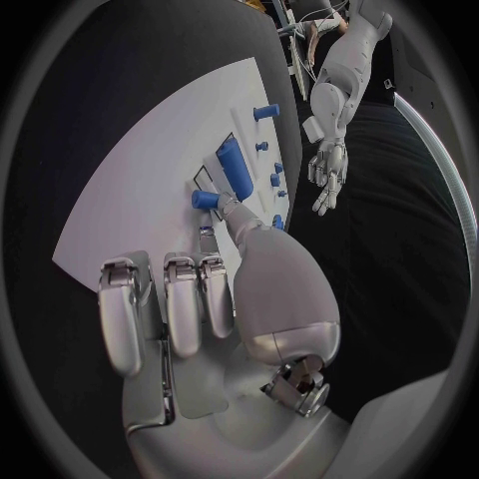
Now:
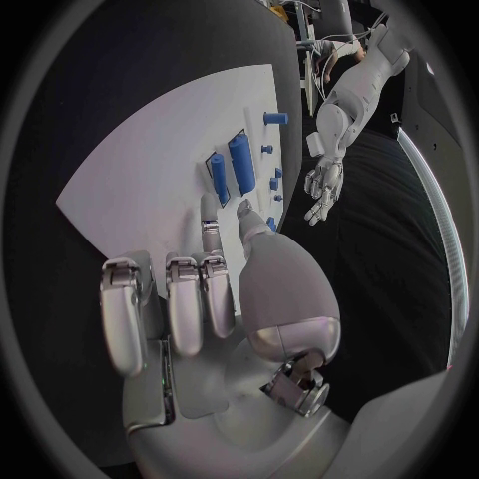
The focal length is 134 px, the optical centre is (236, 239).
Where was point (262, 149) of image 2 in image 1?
[257, 147]
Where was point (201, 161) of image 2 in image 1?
[189, 179]
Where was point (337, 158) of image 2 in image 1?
[338, 138]
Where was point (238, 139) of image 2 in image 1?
[226, 145]
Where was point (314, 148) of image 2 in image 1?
[313, 133]
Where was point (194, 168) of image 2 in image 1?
[183, 187]
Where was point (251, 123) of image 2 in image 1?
[241, 123]
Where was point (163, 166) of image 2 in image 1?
[149, 194]
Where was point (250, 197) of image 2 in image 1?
[251, 201]
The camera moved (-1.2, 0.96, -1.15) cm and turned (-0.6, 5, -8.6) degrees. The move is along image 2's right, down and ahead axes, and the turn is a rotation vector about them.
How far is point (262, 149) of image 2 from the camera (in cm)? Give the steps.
Same point in image 1: (257, 147)
Lens distortion: too large to triangulate
Depth ≈ 22.8 cm
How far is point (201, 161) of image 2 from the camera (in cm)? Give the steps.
Same point in image 1: (189, 179)
Lens distortion: too large to triangulate
Depth ≈ 13.6 cm
